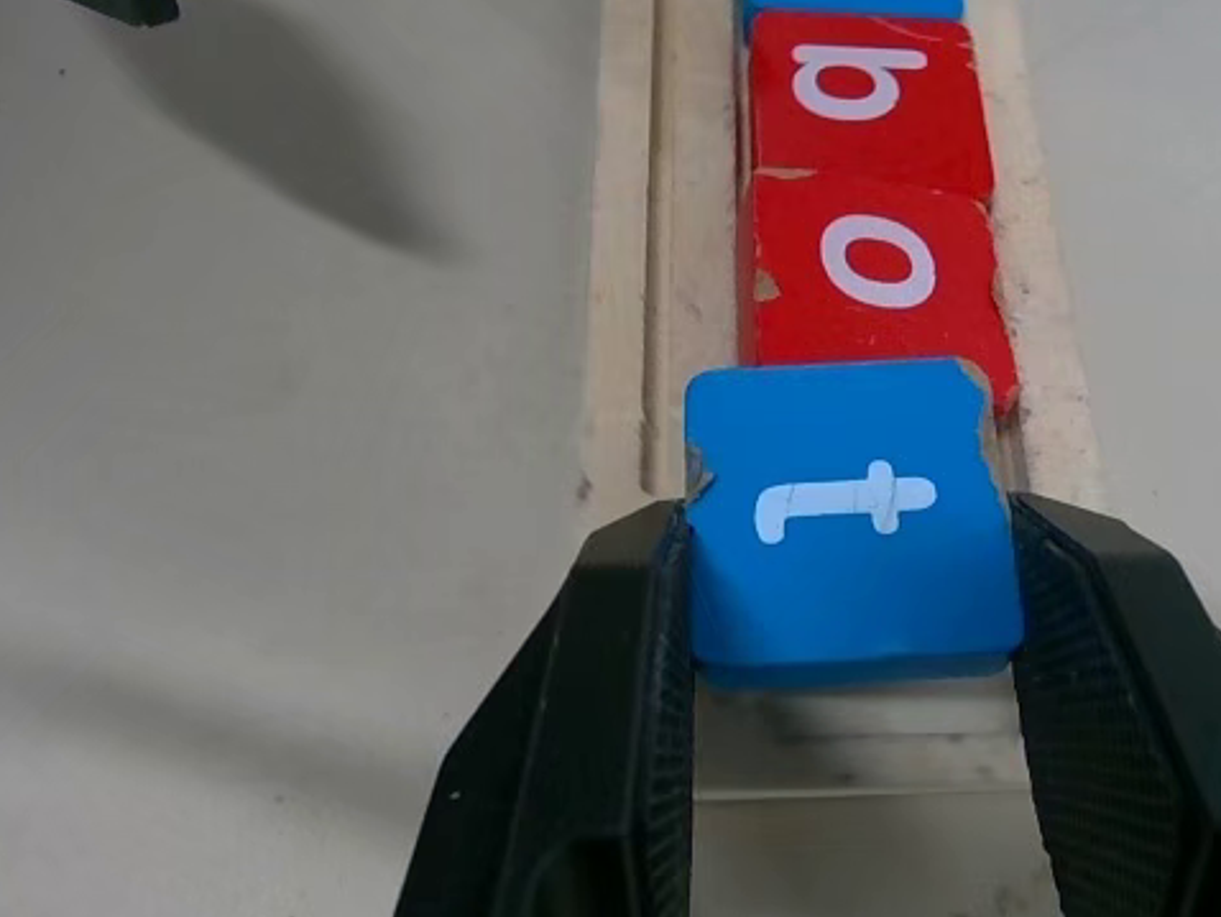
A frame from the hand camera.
Query: Which side edge of the image, left or right, would the red block located at (862, 95) reach if pushed sideways along the longest route out?
Result: Left
Query: Which half of the picture would contain the red block located at (862, 95), left or right, after a flip that keeps the top and bottom edges where they are?
Result: Left
